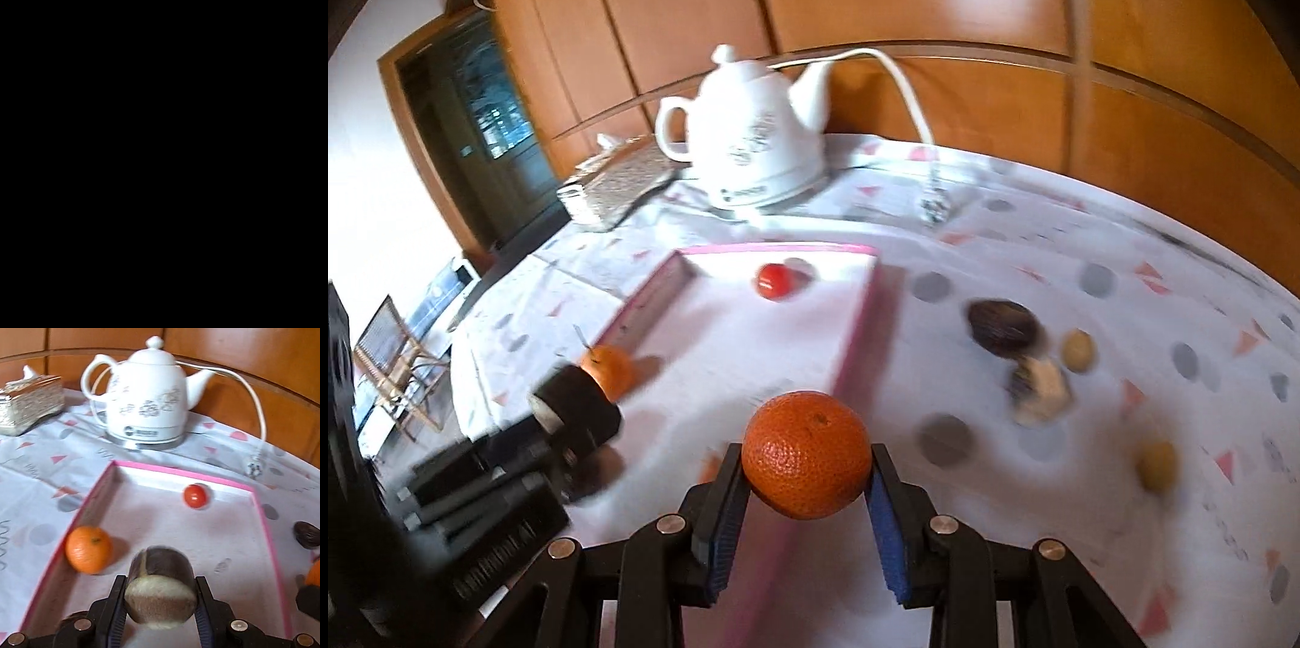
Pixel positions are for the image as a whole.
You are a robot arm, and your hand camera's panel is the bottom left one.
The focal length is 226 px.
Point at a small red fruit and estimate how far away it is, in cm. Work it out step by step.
Location: (195, 496)
Endpoints: (187, 486), (202, 507)
Span in pixels = sqrt((202 - 187)^2 + (507 - 486)^2) = 26 px
Real span: about 3.0 cm
Depth = focal length * real span / span in pixels = 226 * 3.0 / 26 = 26.1 cm
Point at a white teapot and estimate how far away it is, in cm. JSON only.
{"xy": [147, 394], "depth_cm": 30.4}
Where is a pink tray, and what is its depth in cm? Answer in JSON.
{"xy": [264, 534], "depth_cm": 21.6}
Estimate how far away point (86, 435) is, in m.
0.371
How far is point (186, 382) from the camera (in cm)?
32.3
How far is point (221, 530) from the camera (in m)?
0.245
